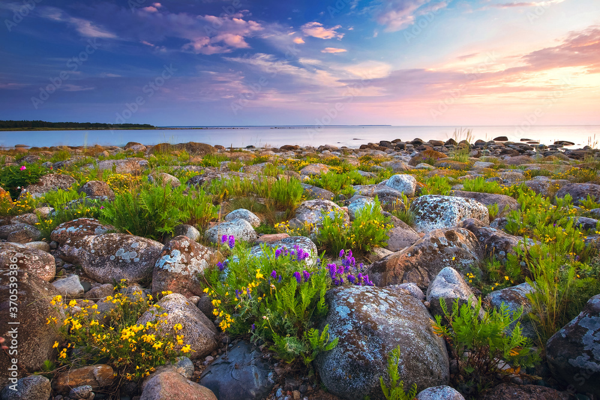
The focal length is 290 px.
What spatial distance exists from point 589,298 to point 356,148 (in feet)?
111

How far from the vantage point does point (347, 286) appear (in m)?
3.00

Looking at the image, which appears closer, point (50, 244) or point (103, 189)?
point (50, 244)

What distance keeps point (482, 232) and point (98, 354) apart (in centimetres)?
493

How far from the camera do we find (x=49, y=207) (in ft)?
18.7

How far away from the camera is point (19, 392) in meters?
2.11

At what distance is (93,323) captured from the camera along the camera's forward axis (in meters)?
2.42

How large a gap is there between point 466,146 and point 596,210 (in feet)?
64.7

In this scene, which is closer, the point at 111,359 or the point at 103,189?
the point at 111,359

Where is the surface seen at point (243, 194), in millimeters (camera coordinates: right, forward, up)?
(-1312, 6789, 125)

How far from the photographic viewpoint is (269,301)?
2.80 m

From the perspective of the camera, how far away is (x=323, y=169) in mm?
11227

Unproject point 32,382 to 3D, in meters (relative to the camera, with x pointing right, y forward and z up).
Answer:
(-1.97, 2.16, -1.34)

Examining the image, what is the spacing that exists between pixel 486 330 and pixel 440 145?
41404 mm

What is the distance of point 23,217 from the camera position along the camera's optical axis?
16.5ft

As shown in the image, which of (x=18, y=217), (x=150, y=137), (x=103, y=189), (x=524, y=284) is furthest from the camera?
(x=150, y=137)

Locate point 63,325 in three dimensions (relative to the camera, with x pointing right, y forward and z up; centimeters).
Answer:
(-209, 259, -111)

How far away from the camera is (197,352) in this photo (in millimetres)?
2686

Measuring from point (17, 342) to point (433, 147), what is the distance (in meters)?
38.8

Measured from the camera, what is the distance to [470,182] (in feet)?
27.6

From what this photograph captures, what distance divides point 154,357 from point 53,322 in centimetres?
94

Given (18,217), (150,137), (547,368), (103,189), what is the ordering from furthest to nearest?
(150,137)
(103,189)
(18,217)
(547,368)

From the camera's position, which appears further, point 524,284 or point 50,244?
point 50,244
